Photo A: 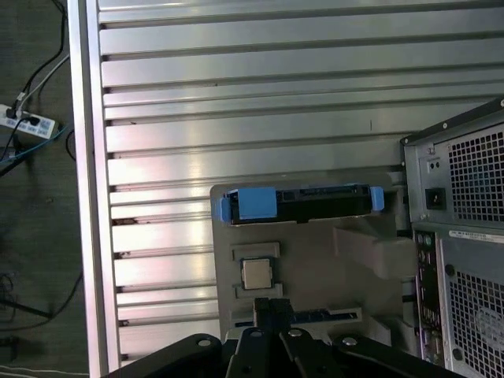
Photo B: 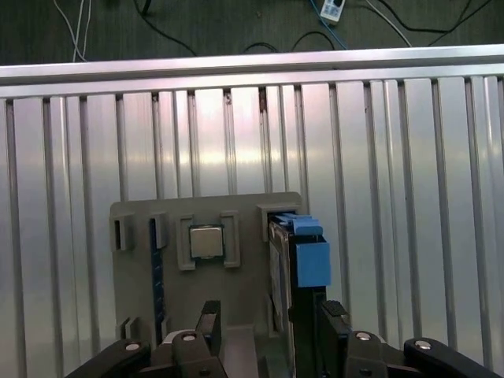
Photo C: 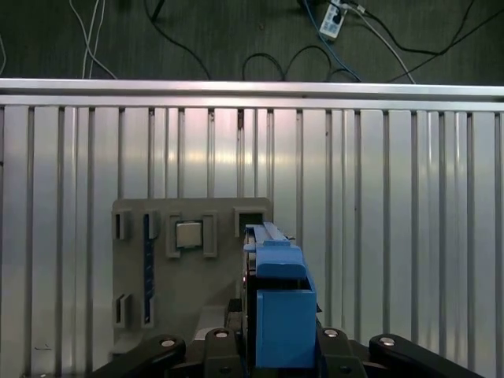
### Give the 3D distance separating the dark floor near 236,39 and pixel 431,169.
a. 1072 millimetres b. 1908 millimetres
a. 1072 millimetres

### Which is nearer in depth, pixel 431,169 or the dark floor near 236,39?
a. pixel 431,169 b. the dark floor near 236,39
a. pixel 431,169

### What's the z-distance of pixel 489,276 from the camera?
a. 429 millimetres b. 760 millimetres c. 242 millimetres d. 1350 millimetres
a. 429 millimetres

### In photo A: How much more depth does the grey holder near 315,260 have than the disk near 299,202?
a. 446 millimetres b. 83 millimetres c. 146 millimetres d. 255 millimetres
c. 146 millimetres

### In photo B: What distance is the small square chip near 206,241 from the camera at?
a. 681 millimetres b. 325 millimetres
b. 325 millimetres

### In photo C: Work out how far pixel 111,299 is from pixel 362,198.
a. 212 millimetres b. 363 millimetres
b. 363 millimetres

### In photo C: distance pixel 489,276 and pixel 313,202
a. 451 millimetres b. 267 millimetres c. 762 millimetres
b. 267 millimetres

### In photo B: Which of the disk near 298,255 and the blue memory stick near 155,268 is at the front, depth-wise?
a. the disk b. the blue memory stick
a. the disk

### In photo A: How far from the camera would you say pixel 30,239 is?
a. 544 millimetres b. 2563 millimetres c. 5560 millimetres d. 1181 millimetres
d. 1181 millimetres

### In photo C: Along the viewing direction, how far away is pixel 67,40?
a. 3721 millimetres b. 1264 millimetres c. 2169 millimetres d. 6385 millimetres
b. 1264 millimetres

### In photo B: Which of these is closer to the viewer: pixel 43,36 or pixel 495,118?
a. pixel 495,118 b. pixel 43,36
a. pixel 495,118

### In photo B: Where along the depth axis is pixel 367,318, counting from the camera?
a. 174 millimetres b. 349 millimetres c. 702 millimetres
b. 349 millimetres

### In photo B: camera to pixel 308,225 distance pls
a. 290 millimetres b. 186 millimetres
b. 186 millimetres

